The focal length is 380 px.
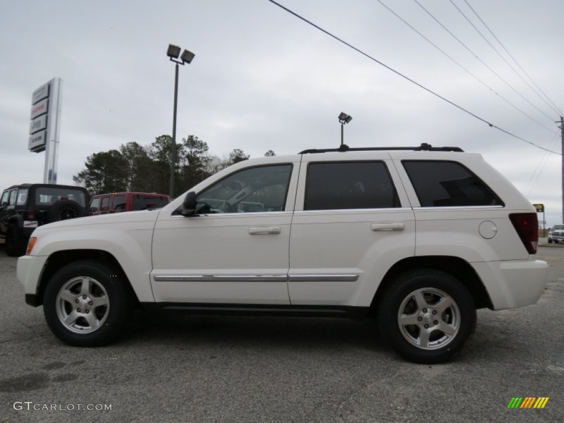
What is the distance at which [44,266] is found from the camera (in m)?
3.69

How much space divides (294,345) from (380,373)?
3.05 ft

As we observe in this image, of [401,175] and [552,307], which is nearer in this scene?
[401,175]

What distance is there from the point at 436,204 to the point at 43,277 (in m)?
3.83

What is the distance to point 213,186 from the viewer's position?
3.59 meters

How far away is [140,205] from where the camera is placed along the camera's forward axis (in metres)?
12.6

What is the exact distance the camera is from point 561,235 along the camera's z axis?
29766 millimetres

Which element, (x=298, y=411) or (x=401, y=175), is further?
(x=401, y=175)

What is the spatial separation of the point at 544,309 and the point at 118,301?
5535 mm

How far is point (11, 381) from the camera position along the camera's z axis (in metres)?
2.87

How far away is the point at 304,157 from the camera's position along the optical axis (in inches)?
141

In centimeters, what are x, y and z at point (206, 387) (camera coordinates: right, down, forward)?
(-55, 130, 277)

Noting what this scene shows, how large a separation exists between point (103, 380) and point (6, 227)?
10171 millimetres

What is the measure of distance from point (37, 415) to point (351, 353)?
8.03ft

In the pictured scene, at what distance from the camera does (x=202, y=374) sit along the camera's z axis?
299cm

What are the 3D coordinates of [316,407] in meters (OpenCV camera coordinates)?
(0.23, 1.30, 2.49)

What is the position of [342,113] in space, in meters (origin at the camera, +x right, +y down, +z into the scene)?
(2.68, -4.30, 16.55)

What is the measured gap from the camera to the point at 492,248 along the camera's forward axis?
3.15 m

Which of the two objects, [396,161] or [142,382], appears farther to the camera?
[396,161]

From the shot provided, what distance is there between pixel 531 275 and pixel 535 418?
117 cm

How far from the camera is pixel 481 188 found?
3.30 m

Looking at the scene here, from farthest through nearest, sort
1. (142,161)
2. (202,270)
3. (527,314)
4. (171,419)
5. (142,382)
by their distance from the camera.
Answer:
(142,161) → (527,314) → (202,270) → (142,382) → (171,419)

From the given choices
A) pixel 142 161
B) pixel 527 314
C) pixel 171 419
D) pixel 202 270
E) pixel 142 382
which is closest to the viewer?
pixel 171 419
